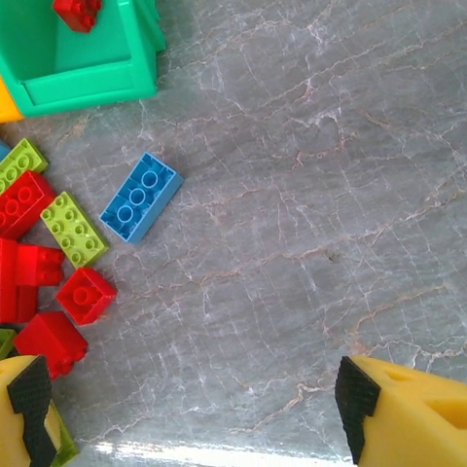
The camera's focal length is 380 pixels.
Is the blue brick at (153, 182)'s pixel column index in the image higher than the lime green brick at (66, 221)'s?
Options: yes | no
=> yes
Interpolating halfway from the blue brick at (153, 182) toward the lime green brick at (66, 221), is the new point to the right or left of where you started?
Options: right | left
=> left
